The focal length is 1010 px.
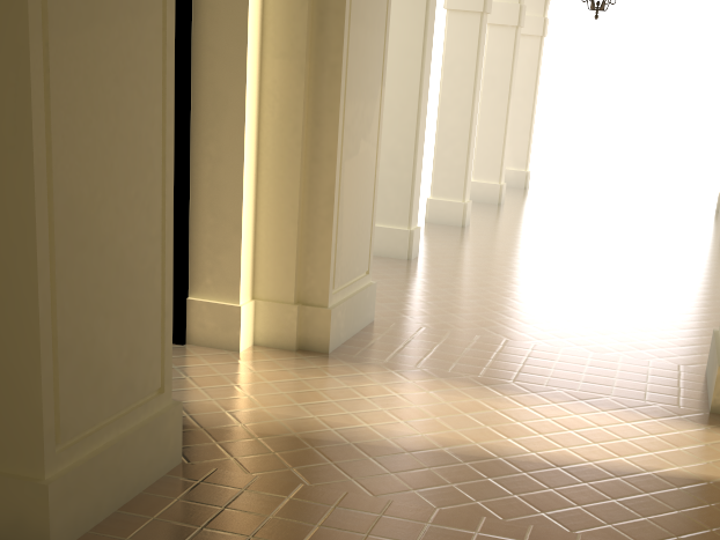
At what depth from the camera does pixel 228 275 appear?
932 centimetres

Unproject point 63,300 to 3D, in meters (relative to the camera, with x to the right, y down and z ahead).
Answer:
(-1.50, 0.16, 5.30)

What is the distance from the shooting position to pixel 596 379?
9305mm

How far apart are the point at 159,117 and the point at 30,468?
212 cm

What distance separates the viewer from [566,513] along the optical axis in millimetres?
6250

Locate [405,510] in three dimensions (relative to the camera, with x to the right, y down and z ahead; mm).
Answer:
(278, 1486, 6157)

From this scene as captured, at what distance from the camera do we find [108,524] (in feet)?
18.8

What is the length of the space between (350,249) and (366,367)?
1334mm

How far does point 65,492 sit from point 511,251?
37.6 feet

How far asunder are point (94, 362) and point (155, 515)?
3.23 ft

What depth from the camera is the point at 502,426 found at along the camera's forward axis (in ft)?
25.7

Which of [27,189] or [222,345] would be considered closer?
[27,189]

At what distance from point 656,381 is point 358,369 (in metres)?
2.86

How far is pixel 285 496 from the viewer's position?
6.26 metres

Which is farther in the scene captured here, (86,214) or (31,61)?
(86,214)

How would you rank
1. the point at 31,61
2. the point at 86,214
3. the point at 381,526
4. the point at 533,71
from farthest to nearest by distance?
the point at 533,71, the point at 381,526, the point at 86,214, the point at 31,61

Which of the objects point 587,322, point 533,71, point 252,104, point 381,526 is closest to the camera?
point 381,526

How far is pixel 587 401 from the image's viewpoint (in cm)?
862

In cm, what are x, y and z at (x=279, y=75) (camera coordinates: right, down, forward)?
(-68, -166, 919)

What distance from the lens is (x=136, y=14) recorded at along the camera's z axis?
5.73m

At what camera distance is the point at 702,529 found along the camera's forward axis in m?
6.15

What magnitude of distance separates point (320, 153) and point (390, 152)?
527 cm

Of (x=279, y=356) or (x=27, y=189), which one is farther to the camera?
(x=279, y=356)
